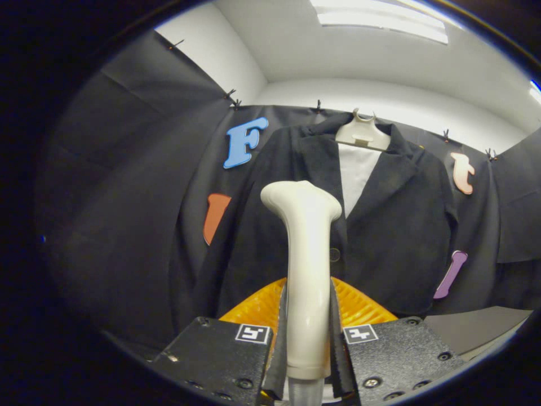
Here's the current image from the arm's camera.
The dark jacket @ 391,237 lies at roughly 22 centimeters from the camera.
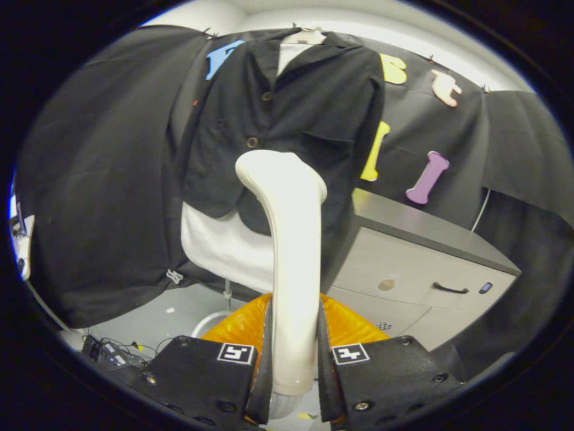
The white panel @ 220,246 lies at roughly 44 centimeters from the camera.
